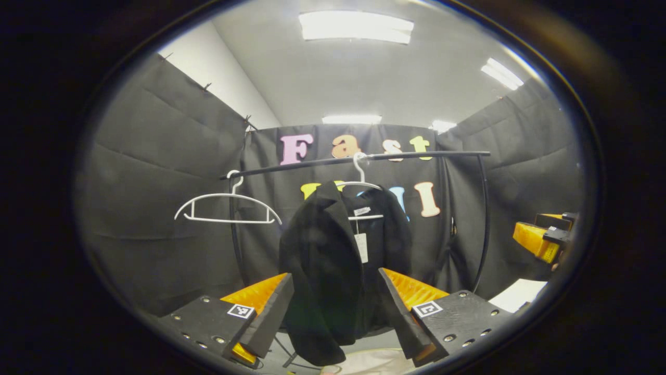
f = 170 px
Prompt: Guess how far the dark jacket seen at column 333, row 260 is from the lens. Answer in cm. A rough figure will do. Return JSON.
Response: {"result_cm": 30}

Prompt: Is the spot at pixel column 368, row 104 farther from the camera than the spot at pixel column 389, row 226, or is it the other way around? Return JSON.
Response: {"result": "spot at pixel column 368, row 104"}

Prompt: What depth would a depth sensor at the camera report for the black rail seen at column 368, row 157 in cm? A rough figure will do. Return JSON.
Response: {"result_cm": 46}

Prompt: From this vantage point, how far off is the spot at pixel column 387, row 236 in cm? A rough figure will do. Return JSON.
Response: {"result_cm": 43}

